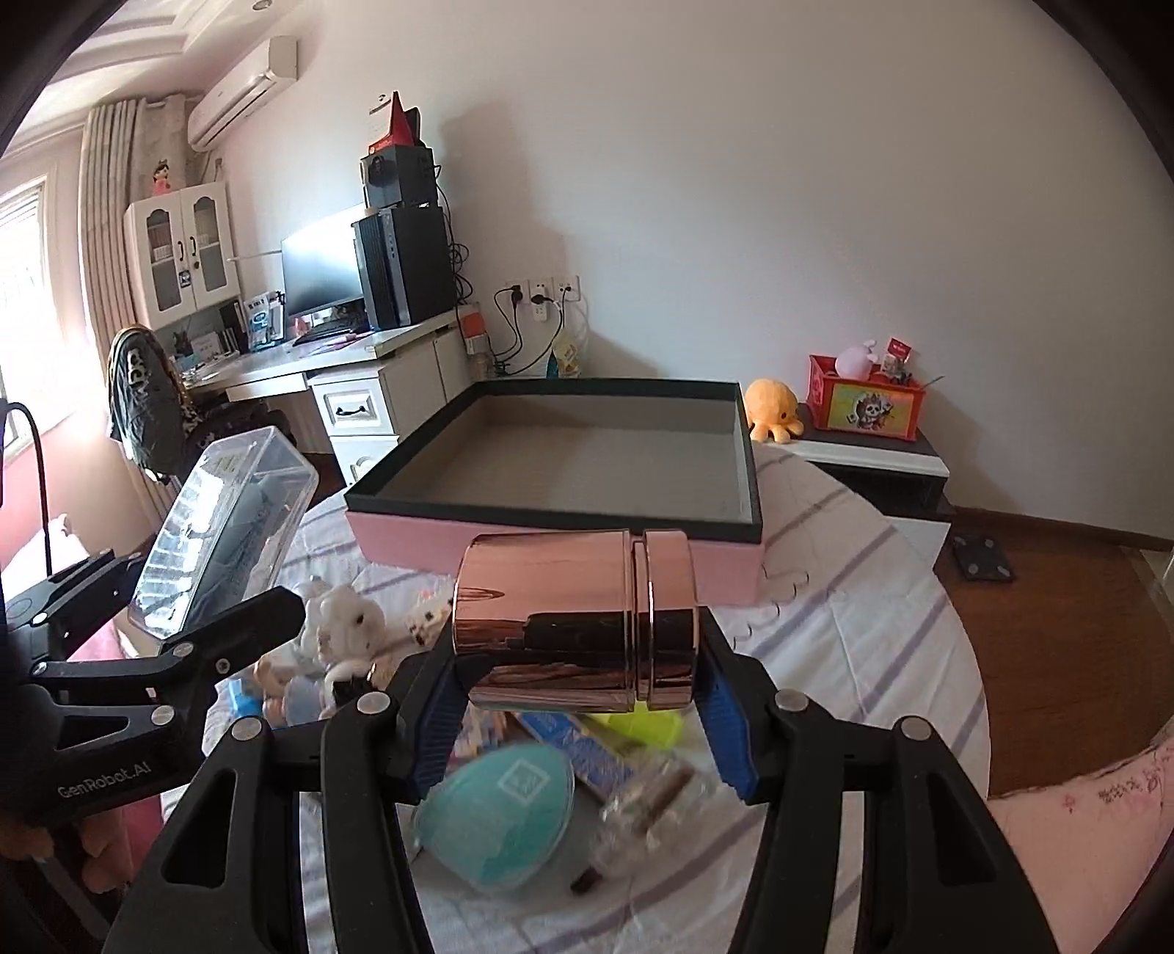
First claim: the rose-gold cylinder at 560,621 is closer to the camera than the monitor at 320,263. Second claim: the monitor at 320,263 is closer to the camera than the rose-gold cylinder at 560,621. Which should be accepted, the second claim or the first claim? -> the first claim
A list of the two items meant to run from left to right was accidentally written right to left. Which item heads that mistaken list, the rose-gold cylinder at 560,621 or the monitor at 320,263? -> the rose-gold cylinder
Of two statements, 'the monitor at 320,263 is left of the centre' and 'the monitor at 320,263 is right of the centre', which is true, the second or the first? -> the first
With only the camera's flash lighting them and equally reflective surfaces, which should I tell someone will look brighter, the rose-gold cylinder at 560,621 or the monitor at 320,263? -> the rose-gold cylinder
